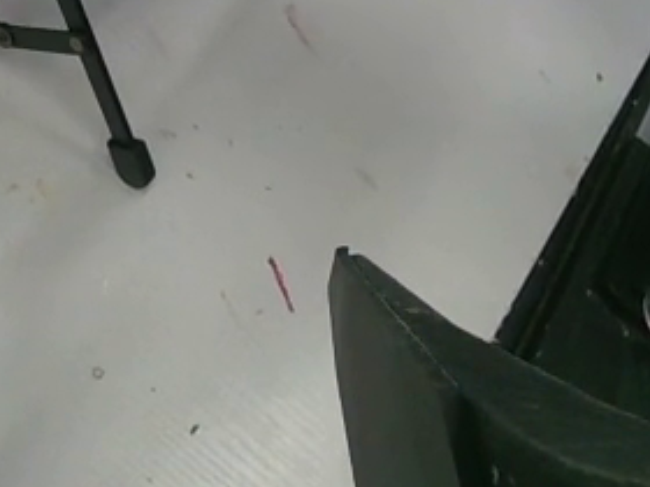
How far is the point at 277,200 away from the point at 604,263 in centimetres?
16.8

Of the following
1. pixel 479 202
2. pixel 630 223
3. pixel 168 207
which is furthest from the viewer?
pixel 630 223

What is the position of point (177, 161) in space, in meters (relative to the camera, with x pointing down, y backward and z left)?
(-0.034, -0.373, 0.061)

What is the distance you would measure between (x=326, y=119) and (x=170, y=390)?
15.2 cm

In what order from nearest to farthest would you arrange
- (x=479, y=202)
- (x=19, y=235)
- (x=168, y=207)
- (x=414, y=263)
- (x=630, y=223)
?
(x=19, y=235), (x=168, y=207), (x=414, y=263), (x=479, y=202), (x=630, y=223)

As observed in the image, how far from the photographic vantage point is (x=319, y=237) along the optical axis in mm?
391

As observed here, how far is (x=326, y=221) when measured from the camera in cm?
39.6

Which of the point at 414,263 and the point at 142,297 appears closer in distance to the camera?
the point at 142,297

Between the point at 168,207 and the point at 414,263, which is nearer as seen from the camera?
the point at 168,207

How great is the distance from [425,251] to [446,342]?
1.010 ft

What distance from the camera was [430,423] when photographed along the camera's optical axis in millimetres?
95

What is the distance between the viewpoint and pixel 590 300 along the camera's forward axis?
0.45m

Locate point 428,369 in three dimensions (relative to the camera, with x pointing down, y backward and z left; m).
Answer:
(0.013, -0.098, -0.010)

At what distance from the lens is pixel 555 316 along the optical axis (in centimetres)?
43.4

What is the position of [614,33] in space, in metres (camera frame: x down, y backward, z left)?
(-0.122, -0.547, -0.165)

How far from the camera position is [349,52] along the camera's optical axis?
443 mm

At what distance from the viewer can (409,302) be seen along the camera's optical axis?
0.12 meters

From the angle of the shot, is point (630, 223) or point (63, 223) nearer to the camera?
point (63, 223)

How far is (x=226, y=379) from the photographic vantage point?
1.131ft

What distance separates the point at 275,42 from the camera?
0.42m

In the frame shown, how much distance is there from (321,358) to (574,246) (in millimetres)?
156

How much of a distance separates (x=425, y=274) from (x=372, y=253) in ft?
0.09

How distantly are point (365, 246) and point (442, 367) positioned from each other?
301mm
